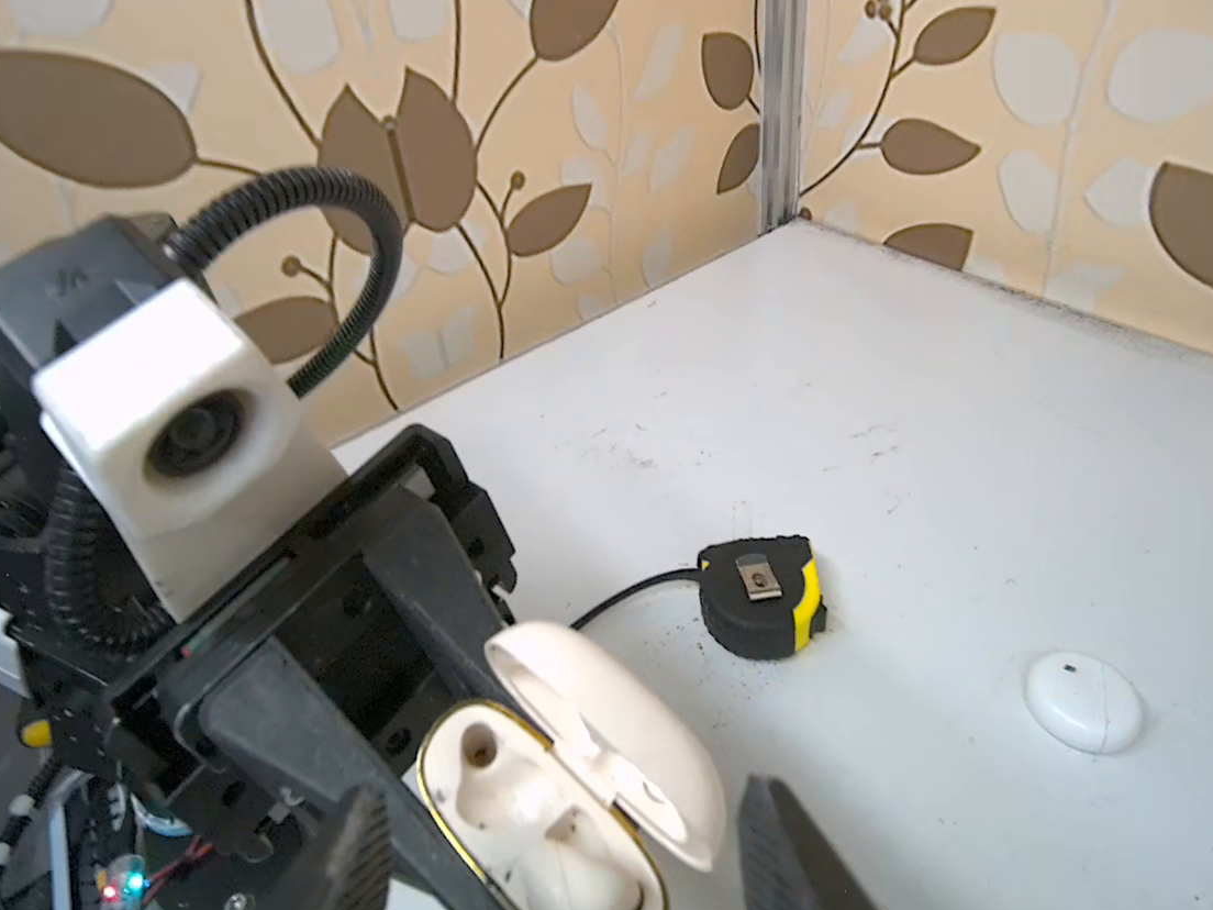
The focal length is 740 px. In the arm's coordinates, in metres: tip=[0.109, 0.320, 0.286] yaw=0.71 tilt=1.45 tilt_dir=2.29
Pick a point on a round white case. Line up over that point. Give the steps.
Round white case: pixel (1083, 699)
Where the gripper would land: below the image
Gap right in the image ≈ 0.233 m
Gap up in the image ≈ 0.179 m
Image right, in the arm's axes = (cos(yaw), sin(yaw)) = (cos(0.71), sin(0.71)) = (0.758, 0.652)
Image up, in the arm's axes = (-sin(yaw), cos(yaw)) = (-0.652, 0.758)
Move = gap right × image right + gap up × image up = 0.233 × (0.758, 0.652) + 0.179 × (-0.652, 0.758) = (0.060, 0.288) m
Target = tip + move = (0.109, 0.320) + (0.060, 0.288) = (0.169, 0.608) m
Length of the move = √(0.060² + 0.288²) = 0.294 m
Lined up before moving (within 0.02 m)? 0.294 ≥ 0.02, so no
